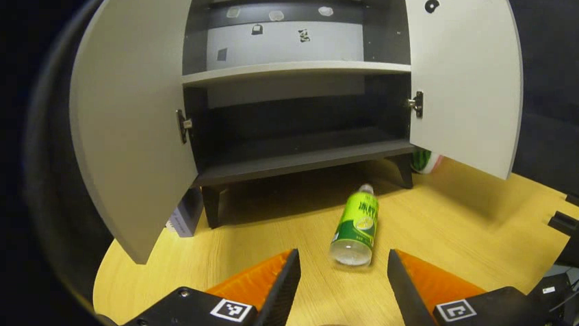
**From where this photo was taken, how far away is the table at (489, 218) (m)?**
I'd say 0.288 meters.

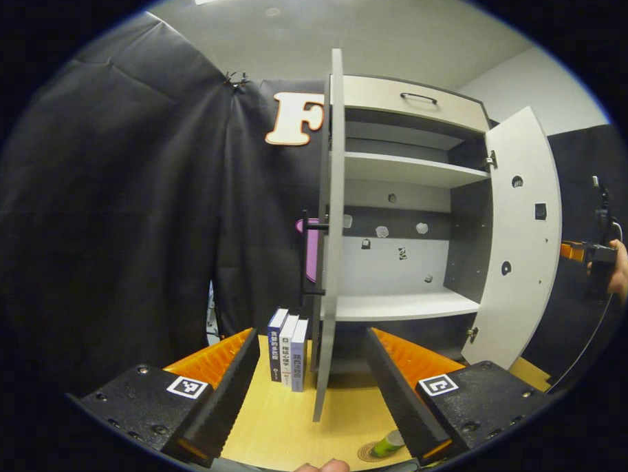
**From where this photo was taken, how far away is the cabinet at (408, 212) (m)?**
I'd say 0.743 meters.

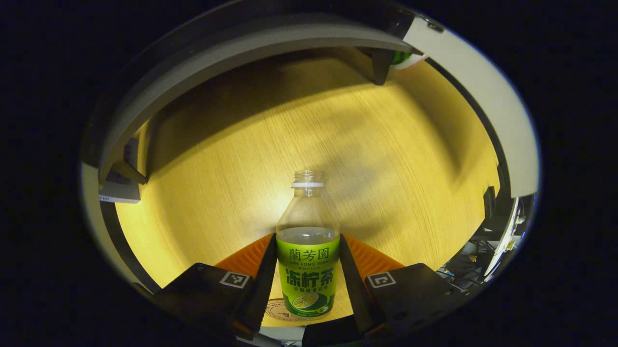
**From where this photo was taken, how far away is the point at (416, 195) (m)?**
I'd say 0.187 meters.

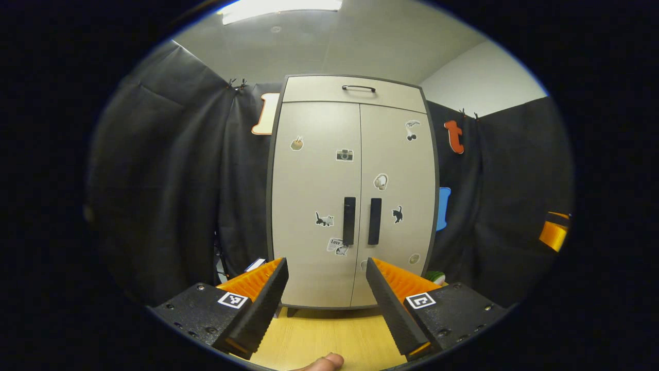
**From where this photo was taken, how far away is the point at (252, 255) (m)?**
I'd say 0.793 meters.

